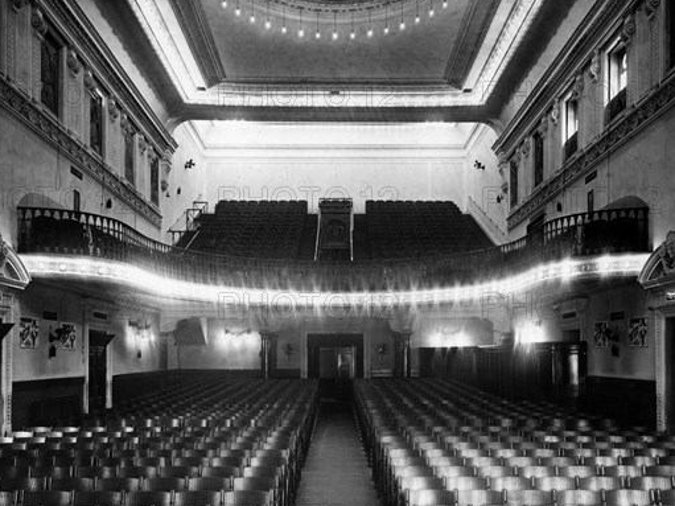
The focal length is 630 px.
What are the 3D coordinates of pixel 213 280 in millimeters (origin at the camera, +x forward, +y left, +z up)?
(17923, 3497, -783)

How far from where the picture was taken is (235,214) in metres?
26.3

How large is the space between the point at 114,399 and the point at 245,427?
7806 mm

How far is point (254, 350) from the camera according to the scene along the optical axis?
23238 mm

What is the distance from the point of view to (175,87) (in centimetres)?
2061

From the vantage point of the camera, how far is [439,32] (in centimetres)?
1972

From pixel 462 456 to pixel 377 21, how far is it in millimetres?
15684

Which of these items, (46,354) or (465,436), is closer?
(465,436)

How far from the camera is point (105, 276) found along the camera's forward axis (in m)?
11.3

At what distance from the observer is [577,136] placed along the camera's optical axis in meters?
14.8

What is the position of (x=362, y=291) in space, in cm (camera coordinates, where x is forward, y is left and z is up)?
(1860, -74, -113)

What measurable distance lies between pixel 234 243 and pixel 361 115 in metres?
6.59

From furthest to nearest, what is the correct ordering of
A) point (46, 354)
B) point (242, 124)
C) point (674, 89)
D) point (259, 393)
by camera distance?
point (242, 124), point (259, 393), point (46, 354), point (674, 89)

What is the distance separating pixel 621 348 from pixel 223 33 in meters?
14.6

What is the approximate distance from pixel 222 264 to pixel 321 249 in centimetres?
671

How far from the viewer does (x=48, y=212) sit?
458 inches

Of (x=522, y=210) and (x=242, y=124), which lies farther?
(x=242, y=124)

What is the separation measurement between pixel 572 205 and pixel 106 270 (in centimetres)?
1058

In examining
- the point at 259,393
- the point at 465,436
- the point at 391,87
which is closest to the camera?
the point at 465,436

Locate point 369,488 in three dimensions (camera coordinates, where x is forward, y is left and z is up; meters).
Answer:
(8.79, -0.44, -3.28)

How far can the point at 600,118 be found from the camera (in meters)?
13.4

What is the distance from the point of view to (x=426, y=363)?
854 inches

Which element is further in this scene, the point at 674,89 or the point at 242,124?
the point at 242,124
